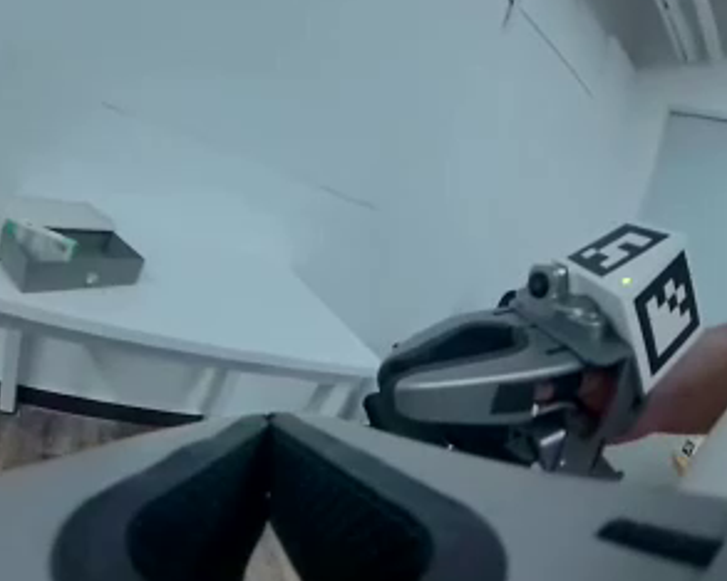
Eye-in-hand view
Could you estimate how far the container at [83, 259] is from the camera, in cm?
47.2
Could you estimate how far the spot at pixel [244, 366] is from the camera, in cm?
63.8
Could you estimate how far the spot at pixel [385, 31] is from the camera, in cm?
106.9
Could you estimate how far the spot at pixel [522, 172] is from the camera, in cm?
165.2
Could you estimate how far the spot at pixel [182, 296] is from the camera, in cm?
66.5
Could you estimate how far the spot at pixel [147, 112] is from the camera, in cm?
79.5
